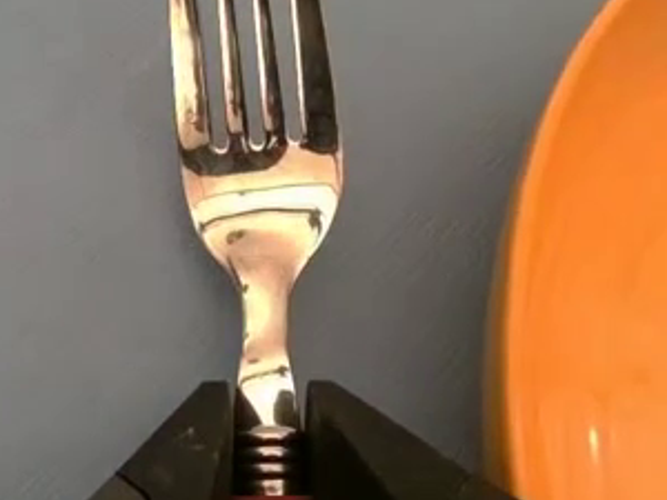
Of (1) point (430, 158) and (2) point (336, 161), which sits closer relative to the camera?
(2) point (336, 161)

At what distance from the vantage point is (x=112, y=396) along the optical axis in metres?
0.119

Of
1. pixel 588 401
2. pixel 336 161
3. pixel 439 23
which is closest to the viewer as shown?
pixel 336 161

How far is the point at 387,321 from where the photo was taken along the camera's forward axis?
5.69 inches

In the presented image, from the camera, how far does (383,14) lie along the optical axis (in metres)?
0.171

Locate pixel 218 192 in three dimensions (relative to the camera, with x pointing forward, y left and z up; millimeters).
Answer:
(121, 20, 10)

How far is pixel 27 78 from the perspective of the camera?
133 mm

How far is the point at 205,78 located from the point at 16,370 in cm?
6.1

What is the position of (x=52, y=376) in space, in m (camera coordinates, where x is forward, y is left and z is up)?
(0.117, 0.048, -0.022)

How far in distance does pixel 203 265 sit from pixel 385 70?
0.063 m

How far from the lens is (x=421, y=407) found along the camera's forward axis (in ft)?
0.463

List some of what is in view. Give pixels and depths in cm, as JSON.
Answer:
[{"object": "fork", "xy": [247, 143], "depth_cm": 12.5}]

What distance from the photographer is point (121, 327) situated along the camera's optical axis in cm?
12.4

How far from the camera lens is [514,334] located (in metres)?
0.112

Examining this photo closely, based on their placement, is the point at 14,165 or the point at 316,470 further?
the point at 14,165

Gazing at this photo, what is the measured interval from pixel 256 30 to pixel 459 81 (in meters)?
0.057

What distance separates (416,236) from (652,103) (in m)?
0.055

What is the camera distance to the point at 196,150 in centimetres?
12.4
